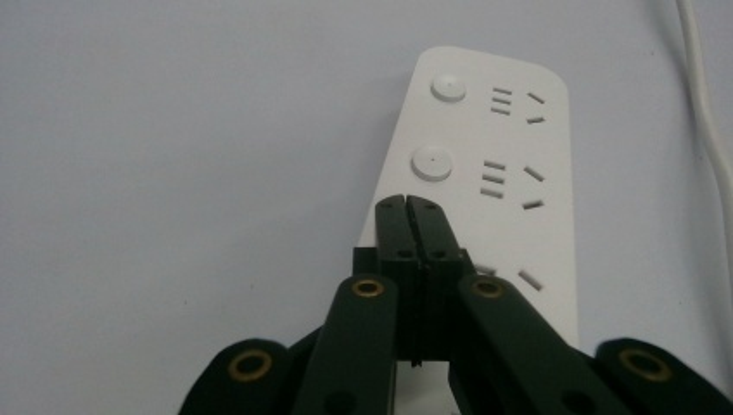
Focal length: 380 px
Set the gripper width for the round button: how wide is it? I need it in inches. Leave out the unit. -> 0.5
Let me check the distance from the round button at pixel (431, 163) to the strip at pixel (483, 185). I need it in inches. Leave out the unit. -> 0.8
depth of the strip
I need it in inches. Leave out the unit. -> 5.1
